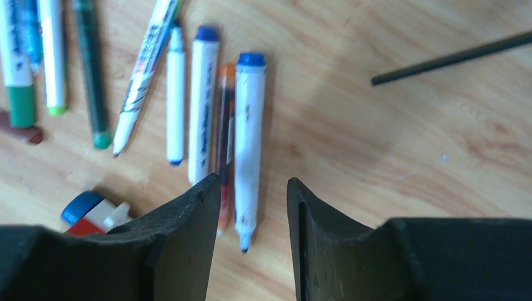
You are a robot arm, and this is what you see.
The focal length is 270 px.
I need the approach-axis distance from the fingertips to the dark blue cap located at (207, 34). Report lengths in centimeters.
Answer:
5.0
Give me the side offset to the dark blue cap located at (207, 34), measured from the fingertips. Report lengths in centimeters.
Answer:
left 2.2
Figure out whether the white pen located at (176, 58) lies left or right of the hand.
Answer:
left
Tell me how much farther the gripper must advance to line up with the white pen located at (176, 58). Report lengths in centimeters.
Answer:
5.0
